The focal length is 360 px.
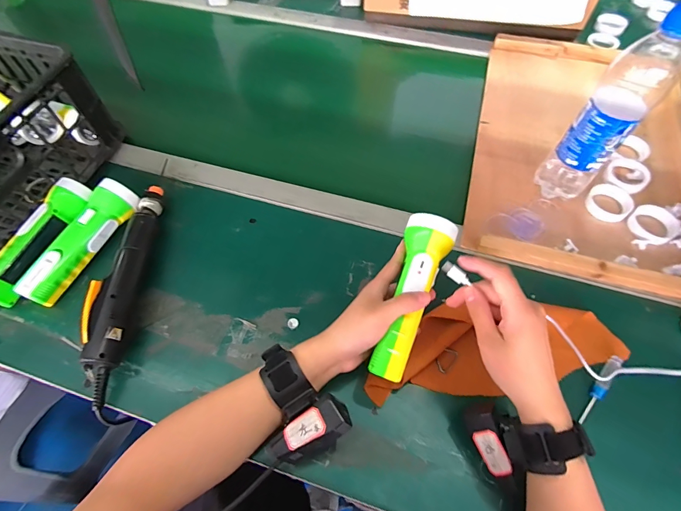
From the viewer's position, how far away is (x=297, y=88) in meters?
0.982

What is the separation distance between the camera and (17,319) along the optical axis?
0.419 m

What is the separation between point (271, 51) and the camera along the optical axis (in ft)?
2.967

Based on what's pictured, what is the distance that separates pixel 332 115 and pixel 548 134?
598 millimetres

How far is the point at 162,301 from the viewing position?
0.435 meters

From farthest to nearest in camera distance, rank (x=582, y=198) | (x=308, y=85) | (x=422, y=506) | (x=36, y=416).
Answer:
(x=308, y=85) → (x=36, y=416) → (x=582, y=198) → (x=422, y=506)

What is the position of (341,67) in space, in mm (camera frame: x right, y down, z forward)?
(2, -467, 891)

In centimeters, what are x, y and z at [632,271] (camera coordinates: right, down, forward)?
(34.5, 1.9, 42.3)

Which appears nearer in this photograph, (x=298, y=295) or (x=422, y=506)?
(x=422, y=506)

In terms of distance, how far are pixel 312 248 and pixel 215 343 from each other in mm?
179

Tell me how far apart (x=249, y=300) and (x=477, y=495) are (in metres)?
0.341

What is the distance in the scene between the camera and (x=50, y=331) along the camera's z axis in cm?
41.2

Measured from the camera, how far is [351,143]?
1.024m

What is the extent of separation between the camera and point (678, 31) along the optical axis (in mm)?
321

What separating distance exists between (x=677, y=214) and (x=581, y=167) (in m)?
0.165

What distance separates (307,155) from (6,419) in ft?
3.001

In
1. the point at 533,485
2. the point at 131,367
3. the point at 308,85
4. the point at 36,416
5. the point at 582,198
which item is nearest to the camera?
the point at 533,485

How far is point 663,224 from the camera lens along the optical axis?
0.467 m

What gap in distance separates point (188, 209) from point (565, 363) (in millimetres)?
497

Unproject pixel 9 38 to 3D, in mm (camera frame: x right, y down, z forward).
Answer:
(-445, -291, 482)

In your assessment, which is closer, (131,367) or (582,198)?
(131,367)

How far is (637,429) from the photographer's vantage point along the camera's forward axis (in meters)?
0.383
